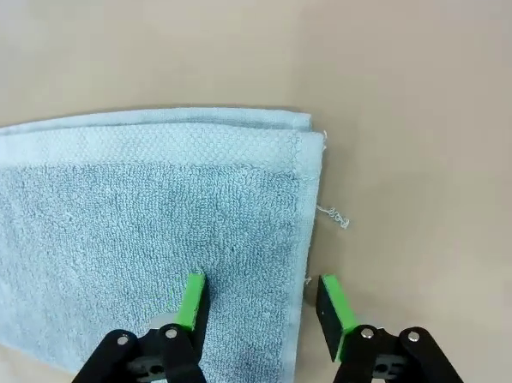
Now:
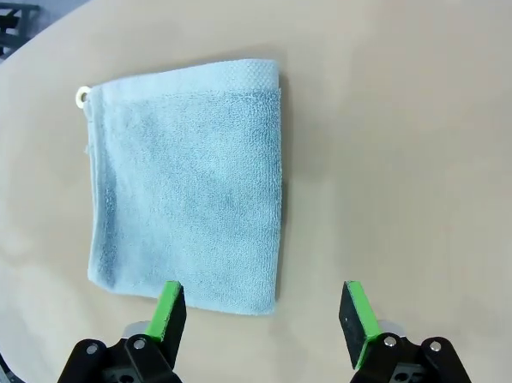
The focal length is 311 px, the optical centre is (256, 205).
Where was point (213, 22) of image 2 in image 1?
[103, 56]
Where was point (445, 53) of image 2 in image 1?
[445, 148]
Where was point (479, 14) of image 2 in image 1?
[505, 91]
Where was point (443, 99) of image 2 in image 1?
[426, 215]
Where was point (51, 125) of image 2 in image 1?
out of view
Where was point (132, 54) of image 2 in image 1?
[7, 91]
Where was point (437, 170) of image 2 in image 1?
[395, 299]
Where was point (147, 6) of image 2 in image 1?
[28, 20]
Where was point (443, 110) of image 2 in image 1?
[422, 228]
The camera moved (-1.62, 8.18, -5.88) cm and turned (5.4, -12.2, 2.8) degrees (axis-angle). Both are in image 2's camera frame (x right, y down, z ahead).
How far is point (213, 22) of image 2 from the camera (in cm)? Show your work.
Match in image 1: (103, 56)
Lens distortion: too large to triangulate
Estimated depth ≈ 20.6 cm
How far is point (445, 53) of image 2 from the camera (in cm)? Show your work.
Match in image 1: (445, 148)
Lens distortion: too large to triangulate
Estimated depth ≈ 16.3 cm
